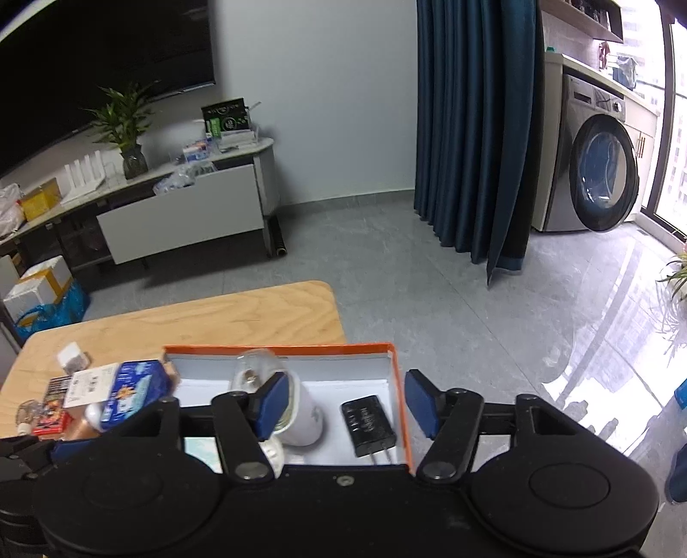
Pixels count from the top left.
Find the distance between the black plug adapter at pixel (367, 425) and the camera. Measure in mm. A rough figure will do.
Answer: 245 mm
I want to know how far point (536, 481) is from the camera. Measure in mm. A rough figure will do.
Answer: 46 mm
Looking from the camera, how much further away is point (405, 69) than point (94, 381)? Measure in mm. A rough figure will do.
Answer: 916 mm
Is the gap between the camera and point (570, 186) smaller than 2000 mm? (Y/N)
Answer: Y
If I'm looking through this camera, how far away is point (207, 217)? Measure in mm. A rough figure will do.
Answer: 996 mm
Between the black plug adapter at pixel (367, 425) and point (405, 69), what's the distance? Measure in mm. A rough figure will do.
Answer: 1537 mm
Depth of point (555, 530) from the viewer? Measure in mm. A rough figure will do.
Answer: 33 mm
